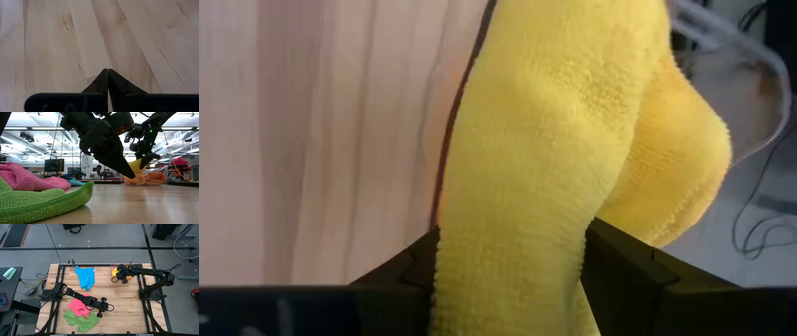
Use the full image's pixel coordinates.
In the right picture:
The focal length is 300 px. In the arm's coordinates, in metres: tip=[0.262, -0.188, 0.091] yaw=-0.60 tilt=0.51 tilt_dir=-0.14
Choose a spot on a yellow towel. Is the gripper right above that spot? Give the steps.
Yellow towel: pixel (574, 111)
Going straight down, the gripper lands at: (445, 179)
Gap right in the image ≈ 0.000 m
Gap up in the image ≈ 0.037 m
Image right, in the arm's axes = (cos(yaw), sin(yaw)) = (cos(-0.60), sin(-0.60)) = (0.825, -0.565)
Image up, in the arm's axes = (-sin(yaw), cos(yaw)) = (0.565, 0.825)
Move = gap right × image right + gap up × image up = 0.000 × (0.825, -0.565) + 0.037 × (0.565, 0.825) = (0.021, 0.031) m
Target = tip + move = (0.262, -0.188) + (0.021, 0.031) = (0.283, -0.157) m
Distance to move = √(0.021² + 0.031²) = 0.037 m
Lined up (within 0.02 m)? 0.037 ≥ 0.02, so no
